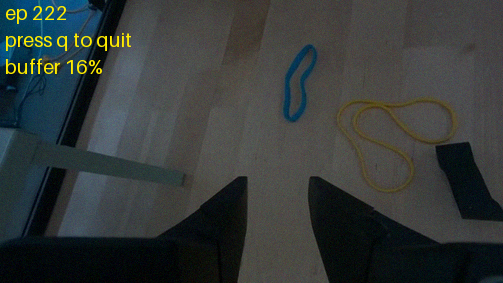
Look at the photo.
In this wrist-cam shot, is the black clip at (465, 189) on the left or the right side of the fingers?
Easy: right.
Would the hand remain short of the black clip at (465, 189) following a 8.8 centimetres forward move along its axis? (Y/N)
N
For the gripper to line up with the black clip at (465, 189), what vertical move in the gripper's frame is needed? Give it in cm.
2.5 centimetres down relative to the gripper axis.
